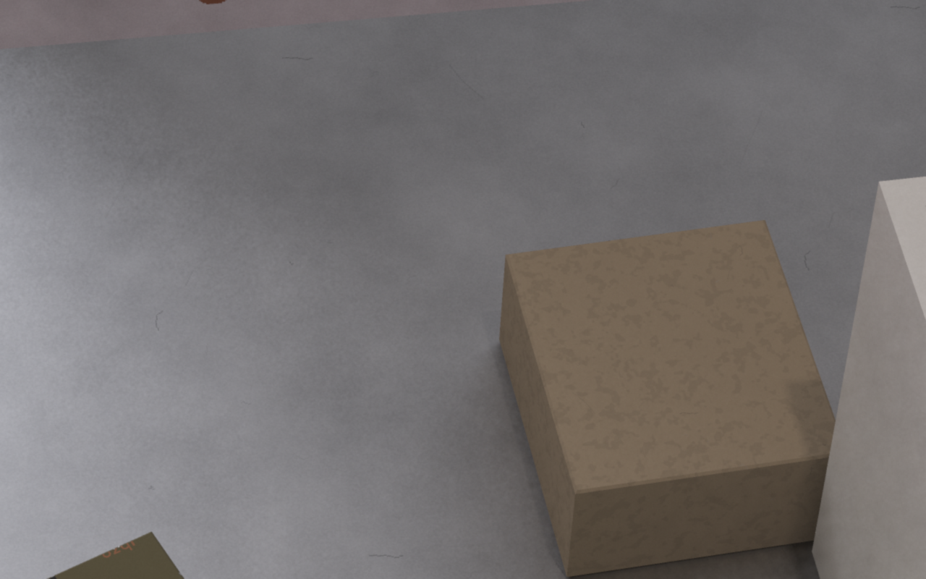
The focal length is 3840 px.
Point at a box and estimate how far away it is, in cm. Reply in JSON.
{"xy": [666, 396], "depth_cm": 117.5}
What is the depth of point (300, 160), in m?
1.291
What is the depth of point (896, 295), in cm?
105.8
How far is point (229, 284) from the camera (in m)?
1.254
